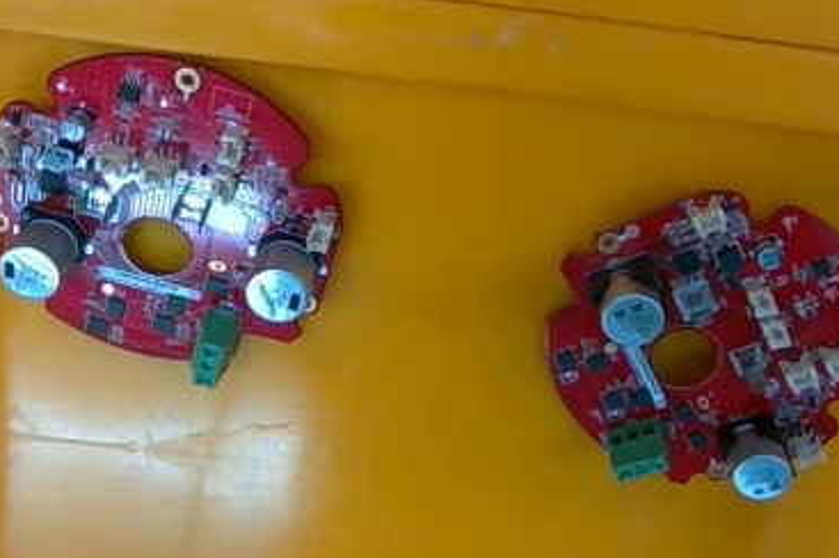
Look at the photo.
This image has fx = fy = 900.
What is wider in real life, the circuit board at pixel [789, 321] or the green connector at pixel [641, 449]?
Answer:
the circuit board
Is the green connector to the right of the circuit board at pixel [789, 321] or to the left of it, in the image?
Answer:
left
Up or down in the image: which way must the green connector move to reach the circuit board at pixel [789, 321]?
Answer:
up
